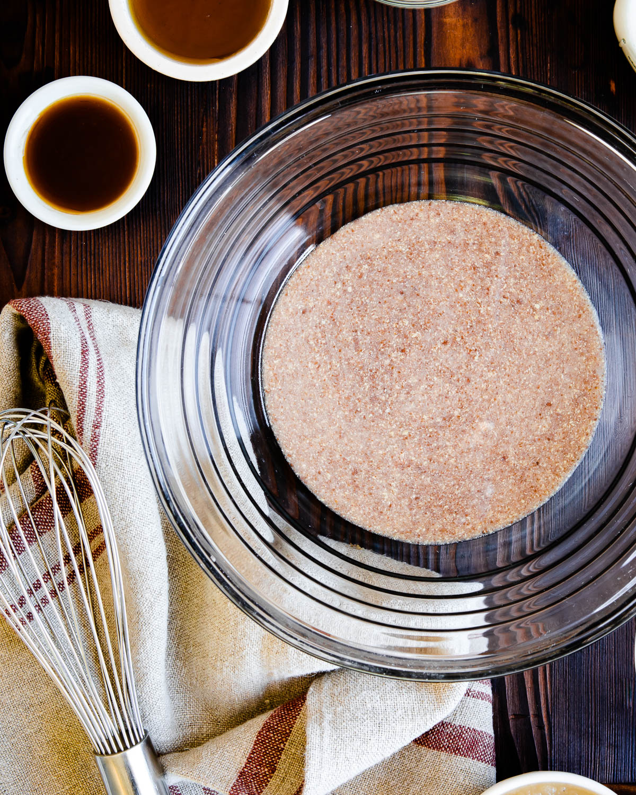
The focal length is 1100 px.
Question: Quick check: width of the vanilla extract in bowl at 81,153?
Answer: 53 mm

